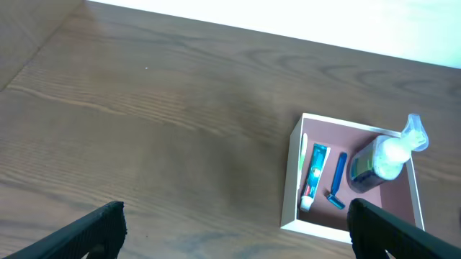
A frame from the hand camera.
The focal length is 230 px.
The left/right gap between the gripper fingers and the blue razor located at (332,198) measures 18.7 cm to the right.
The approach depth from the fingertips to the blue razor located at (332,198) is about 26.3 cm.
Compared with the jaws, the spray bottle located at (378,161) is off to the right.
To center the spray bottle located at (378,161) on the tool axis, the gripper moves 23.3 cm to the right and 13.5 cm down.
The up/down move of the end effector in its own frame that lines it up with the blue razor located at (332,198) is 23.3 cm down.
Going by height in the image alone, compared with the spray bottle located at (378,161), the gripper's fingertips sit lower.
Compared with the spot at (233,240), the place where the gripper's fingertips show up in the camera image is higher.
